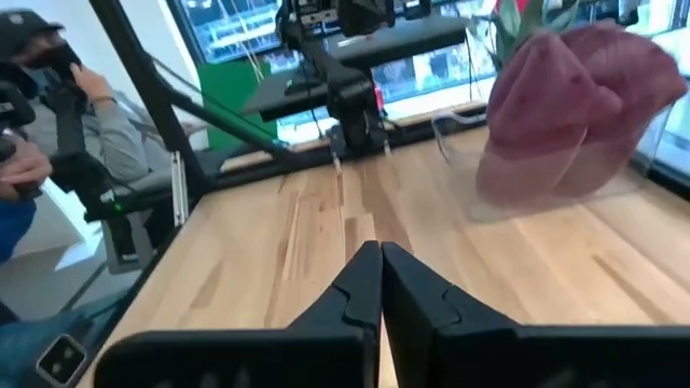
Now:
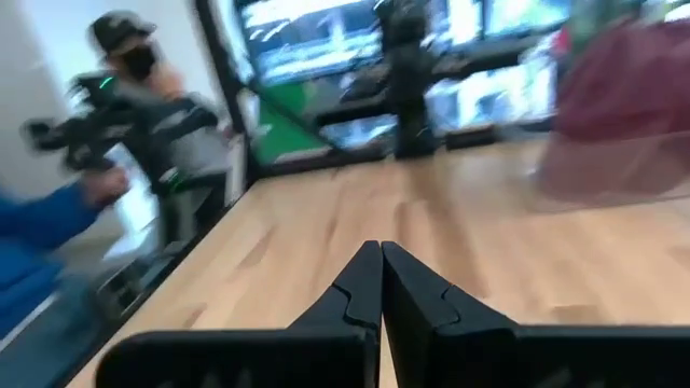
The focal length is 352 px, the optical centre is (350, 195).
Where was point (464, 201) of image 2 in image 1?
[410, 210]
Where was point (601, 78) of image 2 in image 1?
[528, 90]
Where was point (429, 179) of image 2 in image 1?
[376, 184]
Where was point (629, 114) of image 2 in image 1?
[554, 126]
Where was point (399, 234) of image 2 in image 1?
[348, 256]
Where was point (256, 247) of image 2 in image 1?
[204, 282]
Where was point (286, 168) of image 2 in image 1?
[231, 179]
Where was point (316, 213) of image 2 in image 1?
[265, 234]
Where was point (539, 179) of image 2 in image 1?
[479, 185]
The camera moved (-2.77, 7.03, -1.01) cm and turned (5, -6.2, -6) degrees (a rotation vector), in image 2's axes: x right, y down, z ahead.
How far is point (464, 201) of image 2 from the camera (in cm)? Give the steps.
In image 1: (410, 210)
Lens distortion: small
Corrected for the turn = (410, 210) rotated by (-5, 6.2, 6) degrees = (447, 250)
Parallax in y = 250 - 201 = 49 px
Pixels from centre = 250 - 195 = 55 px
Depth = (focal length * move down - pixels from centre * move ahead) / parallax = (352 * 7.03 - 55 * (-1.01)) / 49 = (2474.56 - (-55.55)) / 49 = 2530.11 / 49 = 51.6 cm
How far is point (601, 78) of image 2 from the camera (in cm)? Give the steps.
In image 1: (528, 90)
Lens distortion: small
Corrected for the turn = (528, 90) rotated by (-5, 6.2, 6) degrees = (584, 139)
Parallax in y = 139 - 78 = 61 px
Pixels from centre = 139 - 195 = -56 px
Depth = (focal length * move down - pixels from centre * move ahead) / parallax = (352 * 7.03 - (-56) * (-1.01)) / 61 = (2474.56 - 56.56) / 61 = 2418 / 61 = 39.6 cm
